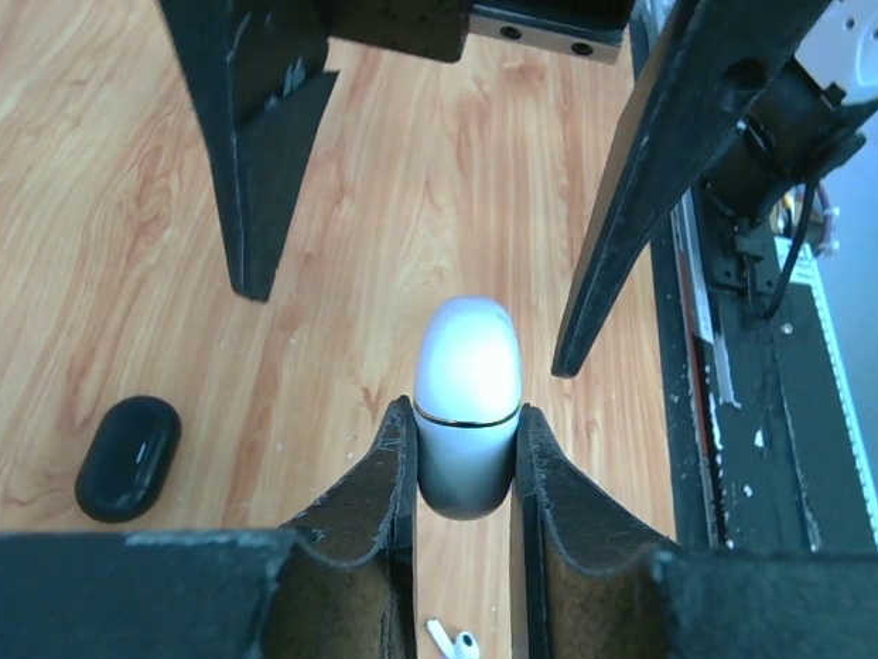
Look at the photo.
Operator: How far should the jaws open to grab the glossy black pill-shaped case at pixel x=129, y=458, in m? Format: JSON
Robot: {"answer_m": 0.039}
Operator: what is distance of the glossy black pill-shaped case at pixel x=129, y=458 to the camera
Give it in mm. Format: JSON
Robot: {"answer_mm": 306}
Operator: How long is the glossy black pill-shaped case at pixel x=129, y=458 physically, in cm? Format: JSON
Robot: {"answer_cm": 6.5}
